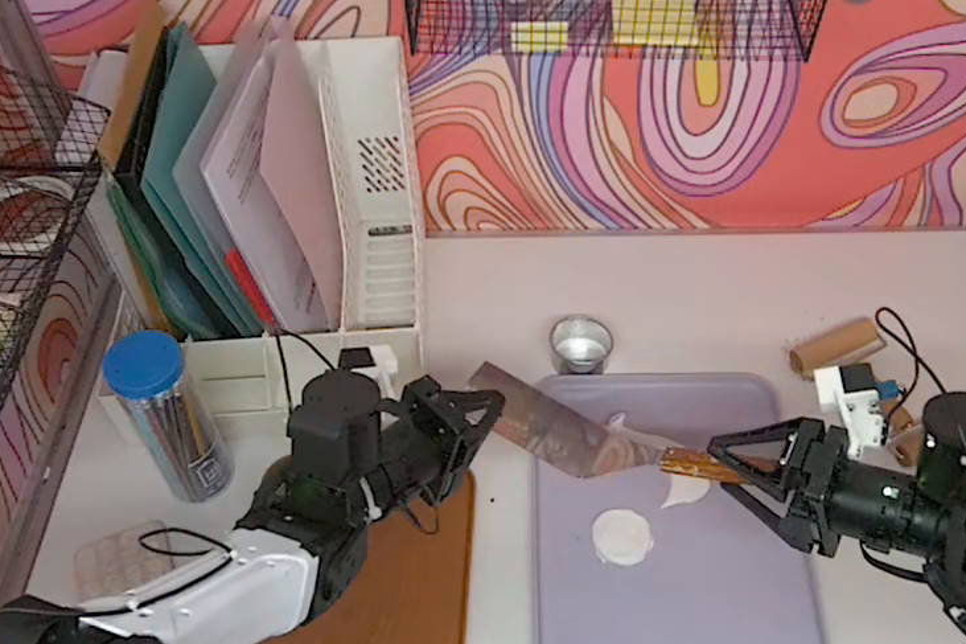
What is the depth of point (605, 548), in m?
0.95
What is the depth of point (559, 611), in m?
0.91
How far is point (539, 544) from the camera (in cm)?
95.5
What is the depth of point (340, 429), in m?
0.67
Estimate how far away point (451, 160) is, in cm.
118.6
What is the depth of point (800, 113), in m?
1.13
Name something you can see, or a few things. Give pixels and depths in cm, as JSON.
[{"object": "round metal cutter", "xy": [579, 341], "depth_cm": 111.3}, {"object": "yellow sticky note", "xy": [640, 15], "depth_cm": 91.7}, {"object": "blue lid clear jar", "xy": [173, 423], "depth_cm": 89.3}, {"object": "white paper folder", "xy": [267, 173], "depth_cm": 85.9}, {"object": "green folder", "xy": [208, 303], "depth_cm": 97.4}]
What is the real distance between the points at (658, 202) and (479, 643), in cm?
60.7
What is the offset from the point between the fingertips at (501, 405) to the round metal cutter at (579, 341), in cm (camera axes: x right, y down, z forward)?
8.1, -5.4, 24.0
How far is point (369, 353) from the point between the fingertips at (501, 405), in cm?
12.6
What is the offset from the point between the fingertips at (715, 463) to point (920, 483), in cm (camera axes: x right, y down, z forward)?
12.0, -0.2, -11.6
